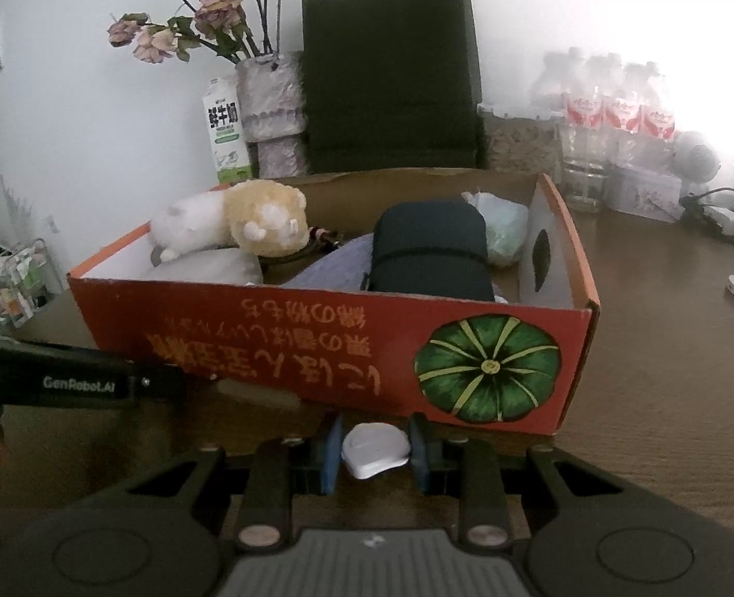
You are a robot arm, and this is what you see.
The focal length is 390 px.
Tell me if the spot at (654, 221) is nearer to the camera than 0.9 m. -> Yes.
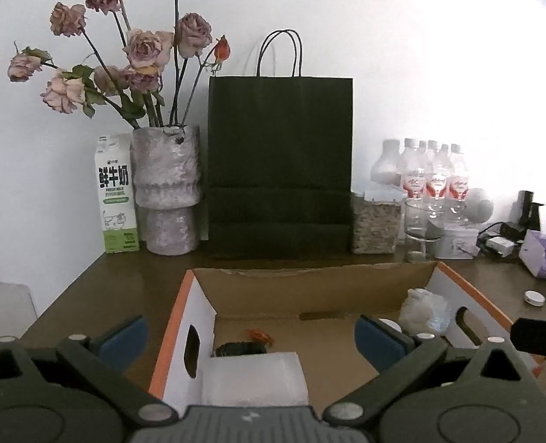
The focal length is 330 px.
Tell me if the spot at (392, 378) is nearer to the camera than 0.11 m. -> Yes.
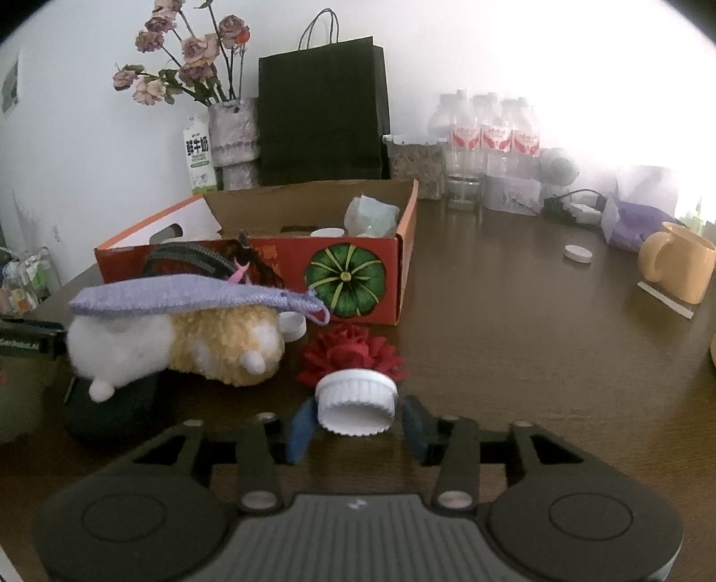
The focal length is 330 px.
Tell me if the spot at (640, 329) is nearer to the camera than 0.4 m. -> Yes.
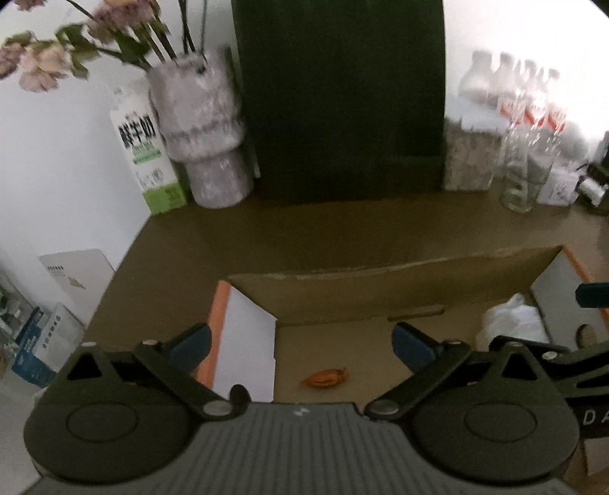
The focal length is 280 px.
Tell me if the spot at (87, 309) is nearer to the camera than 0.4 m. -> No.
